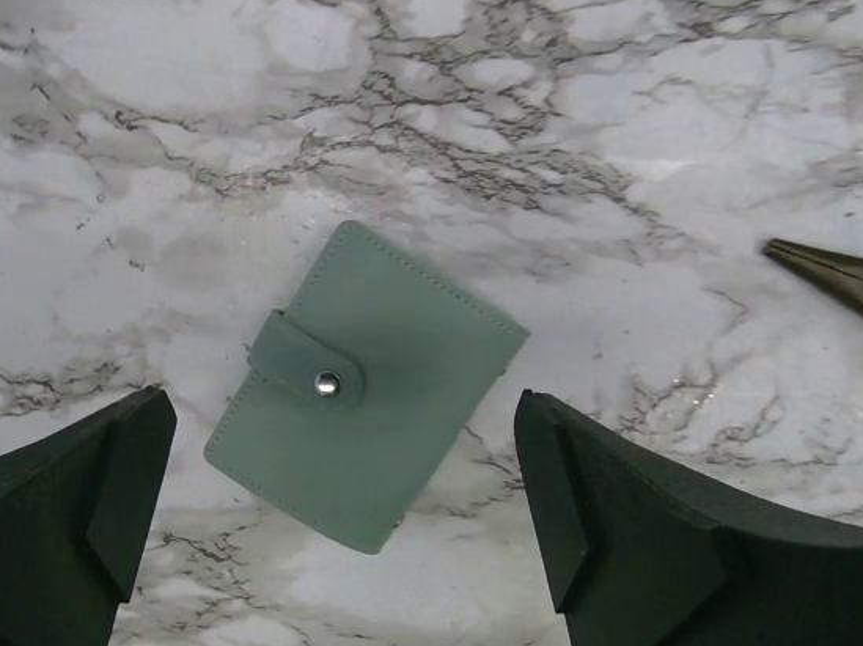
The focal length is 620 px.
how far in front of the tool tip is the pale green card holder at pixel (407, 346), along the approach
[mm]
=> It's 53mm.
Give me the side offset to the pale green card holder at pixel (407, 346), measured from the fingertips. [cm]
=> My estimate is 2.0cm right.
